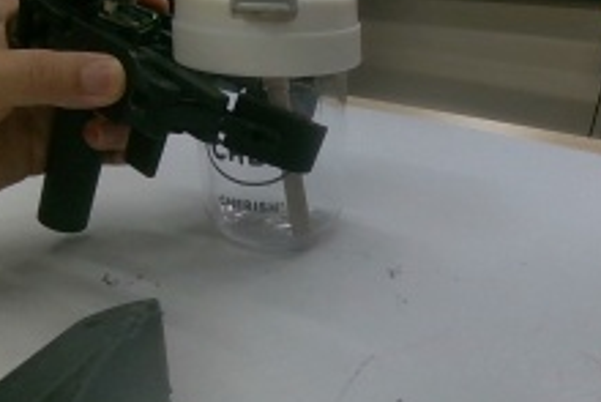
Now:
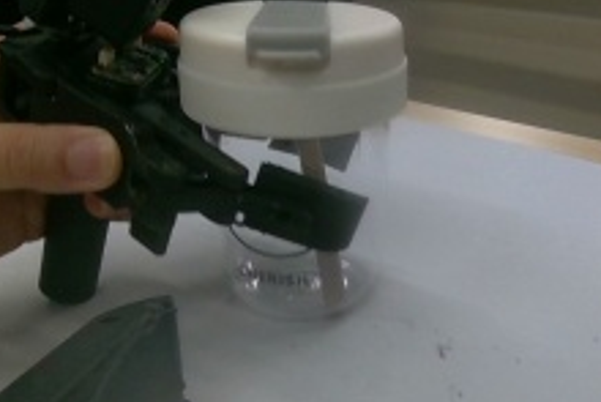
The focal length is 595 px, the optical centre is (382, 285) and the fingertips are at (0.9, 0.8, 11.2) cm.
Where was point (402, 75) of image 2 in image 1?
[356, 34]
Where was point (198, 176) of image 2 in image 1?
[187, 99]
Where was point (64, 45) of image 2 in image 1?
out of view
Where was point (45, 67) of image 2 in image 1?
[61, 7]
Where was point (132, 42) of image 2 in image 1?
out of view
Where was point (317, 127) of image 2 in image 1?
[286, 69]
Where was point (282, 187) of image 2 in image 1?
[256, 111]
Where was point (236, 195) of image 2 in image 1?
[218, 116]
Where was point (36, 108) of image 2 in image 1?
[53, 40]
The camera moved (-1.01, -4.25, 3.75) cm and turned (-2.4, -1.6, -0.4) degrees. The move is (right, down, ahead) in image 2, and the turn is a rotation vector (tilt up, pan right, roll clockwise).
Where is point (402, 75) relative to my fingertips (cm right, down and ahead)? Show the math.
In image 1: (356, 34)
Lens distortion: small
Corrected for the turn = (356, 34) rotated by (2.4, 1.6, 0.4) degrees = (374, 4)
Parallax in y = 4 − 75 = -71 px
Pixels from centre = 4 − 285 = -281 px
Depth = (focal length × move down − pixels from centre × move ahead) ÷ parallax = (595 × (-4.25) − (-281) × 3.75) ÷ (-71) = (-2528.75 − (-1053.75)) ÷ (-71) = -1475 ÷ (-71) = 20.8 cm
Right of the camera = (x − centre x) × depth ÷ focal length = (402 − 382) × 20.8 ÷ 595 = 0.7 cm
Down from the camera = (y − centre y) × depth ÷ focal length = (75 − 285) × 20.8 ÷ 595 = -7.3 cm
Offset = (right, down, depth) − fingertips = (0.7, -7.3, 20.8) − (0.9, 0.8, 11.2) = (-0.2, -8.1, 9.6) cm
If I closed now, would that point be between the fingertips? no
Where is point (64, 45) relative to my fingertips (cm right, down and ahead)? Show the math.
In image 1: out of view, so can't triangulate
Depth ≈ 18.9 cm
Right of the camera = (x − centre x) × depth ÷ focal length = (64 − 382) × 18.9 ÷ 595 = -10.1 cm
Down from the camera = (y − centre y) × depth ÷ focal length = (45 − 285) × 18.9 ÷ 595 = -7.6 cm
Offset = (right, down, depth) − fingertips = (-10.1, -7.6, 18.9) − (0.9, 0.8, 11.2) = (-11.0, -8.4, 7.7) cm
If I closed now, would that point be between the fingertips? no
